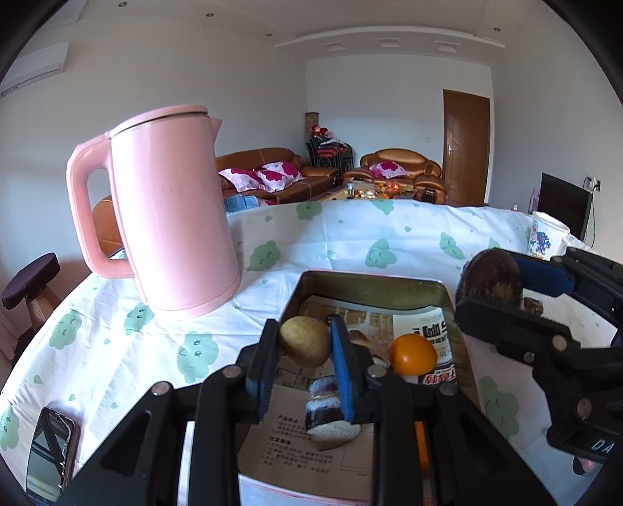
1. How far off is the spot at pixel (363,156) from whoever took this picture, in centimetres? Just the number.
368.6
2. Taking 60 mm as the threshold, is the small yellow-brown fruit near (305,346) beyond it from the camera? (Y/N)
Y
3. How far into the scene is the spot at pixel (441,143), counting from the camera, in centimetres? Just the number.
323.0
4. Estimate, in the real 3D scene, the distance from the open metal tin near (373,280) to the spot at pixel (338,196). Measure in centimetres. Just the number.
184.7
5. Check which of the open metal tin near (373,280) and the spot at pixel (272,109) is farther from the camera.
spot at pixel (272,109)
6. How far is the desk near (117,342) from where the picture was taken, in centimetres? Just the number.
20.3
